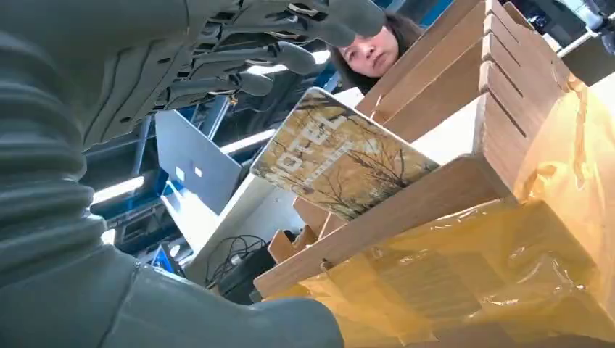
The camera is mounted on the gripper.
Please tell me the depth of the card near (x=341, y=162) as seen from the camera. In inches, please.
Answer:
4.0
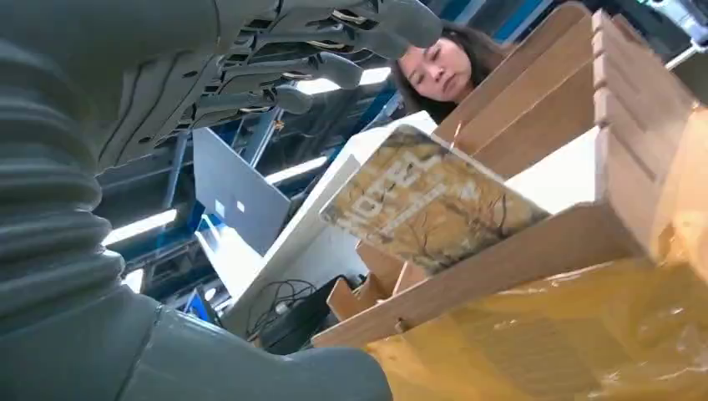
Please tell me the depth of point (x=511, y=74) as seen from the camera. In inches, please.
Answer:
7.6
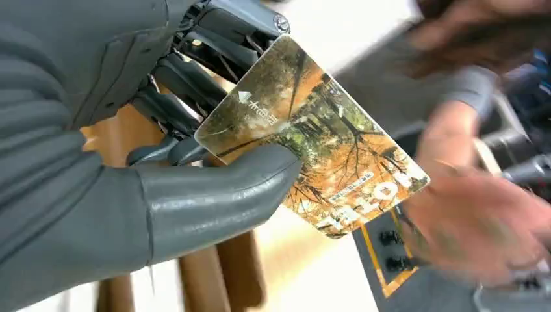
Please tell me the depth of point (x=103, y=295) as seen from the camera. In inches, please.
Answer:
7.1
